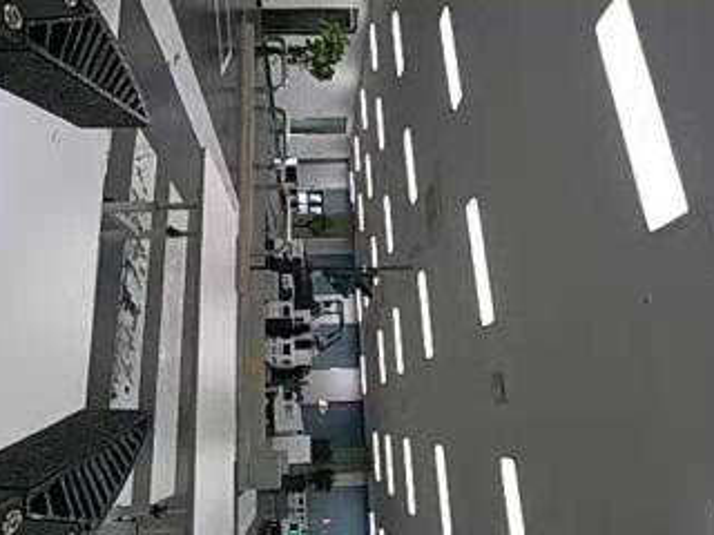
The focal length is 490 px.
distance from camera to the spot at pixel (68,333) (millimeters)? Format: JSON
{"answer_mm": 572}

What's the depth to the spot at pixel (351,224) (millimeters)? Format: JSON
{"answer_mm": 11993}

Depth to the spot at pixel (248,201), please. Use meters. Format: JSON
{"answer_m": 7.098}

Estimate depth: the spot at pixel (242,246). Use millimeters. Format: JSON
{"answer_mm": 6812}

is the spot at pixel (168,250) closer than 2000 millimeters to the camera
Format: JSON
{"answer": false}

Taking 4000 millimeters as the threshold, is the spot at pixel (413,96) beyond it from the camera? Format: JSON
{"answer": true}

